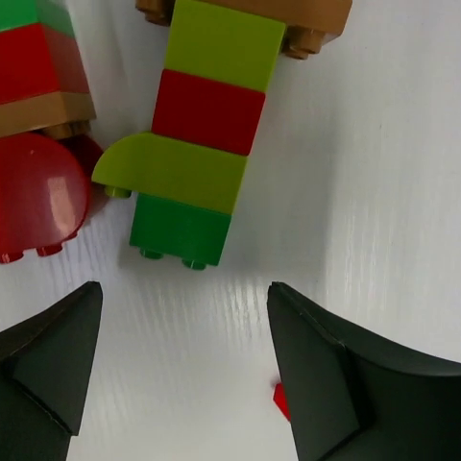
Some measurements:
If this image were a map with north pointing up, which of the green brick seen at x=220, y=43 or the green lego seen at x=171, y=228 would lie further north?
the green brick

Zoomed in at the bottom of this image and scrolling up, which of the green lego seen at x=171, y=228 or the green brick seen at x=220, y=43 comes into view first?
the green lego

